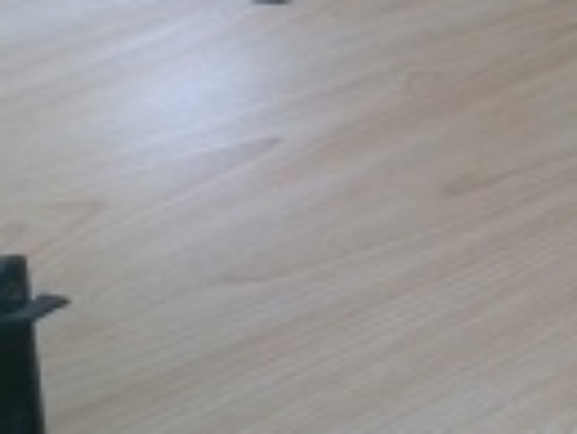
From this vantage point, how far off is the spot at (x=176, y=190)?
(A) 12 cm
(B) 33 cm
(C) 20 cm
(D) 7 cm
(B)
Not the pixel distance, the real one: how far is the spot at (x=422, y=279) from the spot at (x=556, y=409)?
(A) 6 cm
(B) 4 cm
(A)
How far are the spot at (x=11, y=288) and the spot at (x=96, y=346) from each other?
(A) 19 cm
(B) 86 cm
(C) 41 cm
(A)
Find the distance between the spot at (x=167, y=373) and the camera.
(A) 52 cm
(B) 28 cm
(C) 8 cm
(D) 15 cm
(B)
Which is closer: the spot at (x=422, y=279), the spot at (x=547, y=6)?
(A) the spot at (x=547, y=6)
(B) the spot at (x=422, y=279)
(B)
